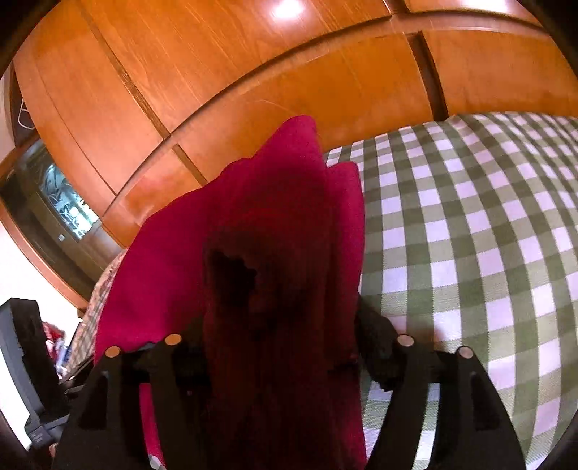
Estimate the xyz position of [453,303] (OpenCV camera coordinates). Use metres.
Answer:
(0.087, 0.031, 0.089)

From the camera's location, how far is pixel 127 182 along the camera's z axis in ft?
1.514

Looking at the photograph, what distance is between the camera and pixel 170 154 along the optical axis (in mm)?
365

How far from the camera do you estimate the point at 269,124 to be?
0.897 feet

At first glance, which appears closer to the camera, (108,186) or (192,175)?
(192,175)

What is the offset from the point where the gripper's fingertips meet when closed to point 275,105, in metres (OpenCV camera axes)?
(-0.018, -0.216, 0.119)

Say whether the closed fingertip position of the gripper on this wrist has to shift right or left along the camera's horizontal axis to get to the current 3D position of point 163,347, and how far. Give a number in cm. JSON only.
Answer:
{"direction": "left", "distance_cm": 5.0}

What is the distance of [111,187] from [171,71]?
17.54 inches

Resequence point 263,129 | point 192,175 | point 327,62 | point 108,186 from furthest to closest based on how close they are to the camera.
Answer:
point 108,186 → point 192,175 → point 263,129 → point 327,62

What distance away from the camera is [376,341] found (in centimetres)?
7.7

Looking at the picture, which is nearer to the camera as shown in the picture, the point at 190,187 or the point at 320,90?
the point at 320,90

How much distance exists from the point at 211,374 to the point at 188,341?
1.9 centimetres

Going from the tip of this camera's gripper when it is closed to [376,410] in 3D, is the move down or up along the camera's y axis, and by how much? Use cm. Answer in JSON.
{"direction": "down", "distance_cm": 4.2}

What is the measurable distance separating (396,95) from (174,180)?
435 mm

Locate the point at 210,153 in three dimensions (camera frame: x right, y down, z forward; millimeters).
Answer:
(-131, -153, 335)

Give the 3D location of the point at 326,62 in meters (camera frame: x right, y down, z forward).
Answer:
(0.044, -0.208, 0.188)

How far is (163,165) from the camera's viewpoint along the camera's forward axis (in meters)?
0.393

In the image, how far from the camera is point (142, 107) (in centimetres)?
29.0

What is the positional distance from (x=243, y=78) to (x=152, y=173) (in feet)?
1.039

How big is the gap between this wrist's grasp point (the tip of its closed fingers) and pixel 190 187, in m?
0.385

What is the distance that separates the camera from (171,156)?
36.9 centimetres

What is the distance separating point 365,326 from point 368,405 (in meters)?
0.043

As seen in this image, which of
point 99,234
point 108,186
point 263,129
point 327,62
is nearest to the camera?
point 327,62

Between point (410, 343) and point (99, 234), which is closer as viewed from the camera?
point (410, 343)

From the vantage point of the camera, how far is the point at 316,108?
242mm

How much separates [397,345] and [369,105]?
0.861 ft

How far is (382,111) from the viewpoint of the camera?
221 mm
